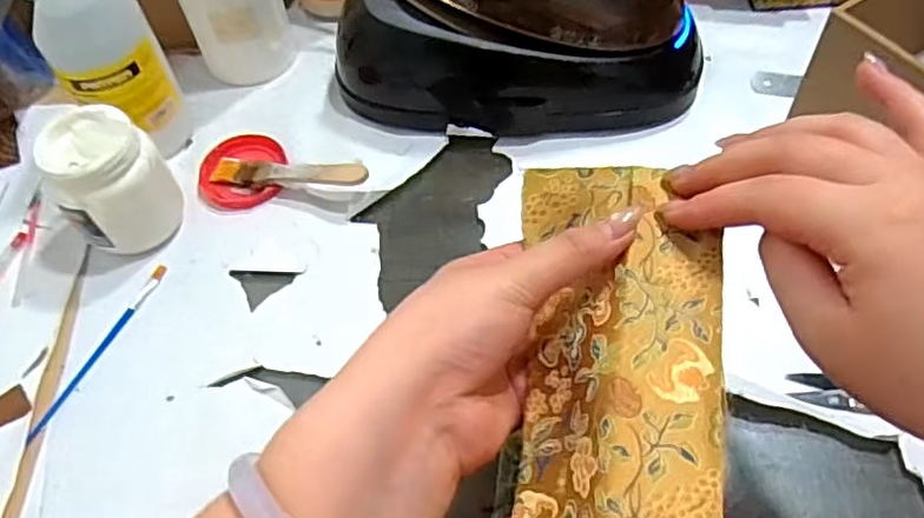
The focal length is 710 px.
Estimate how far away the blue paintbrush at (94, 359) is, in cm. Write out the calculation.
Edges: (165, 266), (26, 446)
True size across the view: about 15.9 cm
Size in the image = sqrt((165 - 26)^2 + (446 - 266)^2) = 227 px
Depth = focal length * true size / size in the image = 710 * 15.9 / 227 = 49.7 cm
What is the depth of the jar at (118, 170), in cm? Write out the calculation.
Edges: (51, 120), (170, 238)
True size across the view: about 12.3 cm
Size in the image = sqrt((170 - 51)^2 + (238 - 120)^2) = 168 px
Depth = focal length * true size / size in the image = 710 * 12.3 / 168 = 52.0 cm
